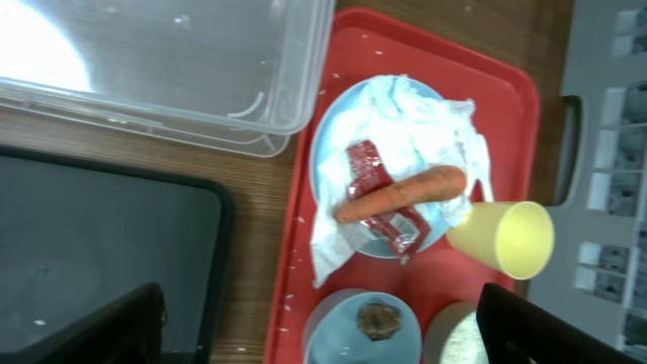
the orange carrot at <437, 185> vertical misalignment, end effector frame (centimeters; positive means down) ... 7.4
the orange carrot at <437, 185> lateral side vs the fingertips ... right
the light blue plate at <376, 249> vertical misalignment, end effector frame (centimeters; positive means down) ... 13.5
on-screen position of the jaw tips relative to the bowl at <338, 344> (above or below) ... above
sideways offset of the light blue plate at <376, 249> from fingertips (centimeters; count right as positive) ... 5.4
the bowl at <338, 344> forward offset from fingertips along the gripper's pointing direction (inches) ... 6.2
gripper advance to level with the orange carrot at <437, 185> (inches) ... 8.8
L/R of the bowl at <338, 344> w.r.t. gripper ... right
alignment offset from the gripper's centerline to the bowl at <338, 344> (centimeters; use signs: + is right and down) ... [1.5, 22.3]
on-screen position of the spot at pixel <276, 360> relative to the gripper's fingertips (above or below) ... below
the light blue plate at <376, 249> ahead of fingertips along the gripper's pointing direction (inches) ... 7.9
